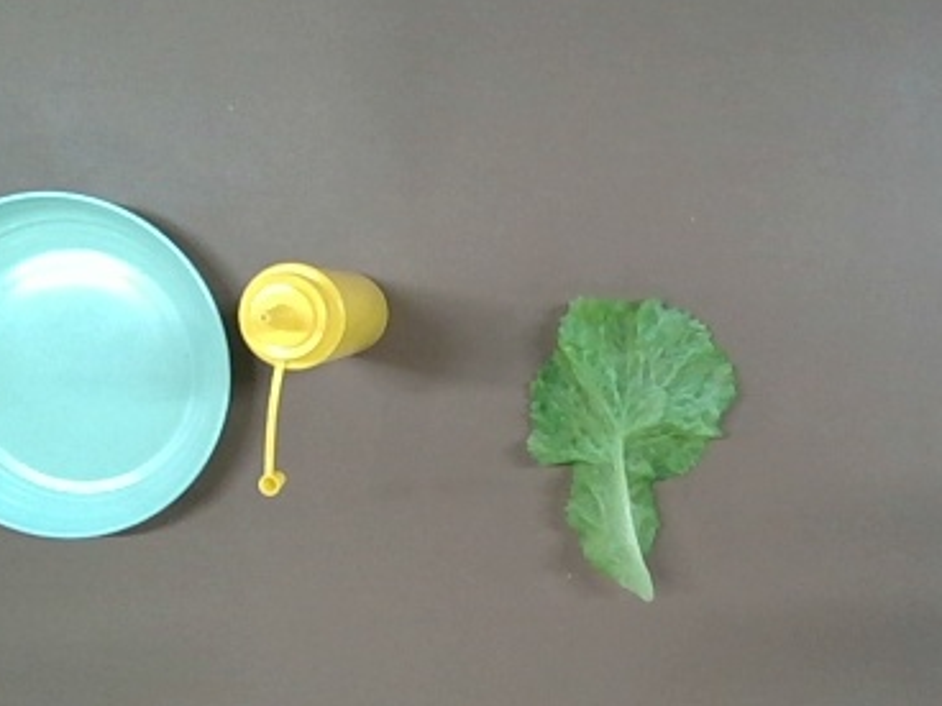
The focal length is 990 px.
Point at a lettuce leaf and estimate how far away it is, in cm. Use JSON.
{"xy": [636, 384], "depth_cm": 56.7}
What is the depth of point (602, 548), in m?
0.567
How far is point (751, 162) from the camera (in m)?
0.567
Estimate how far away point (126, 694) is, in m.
0.614
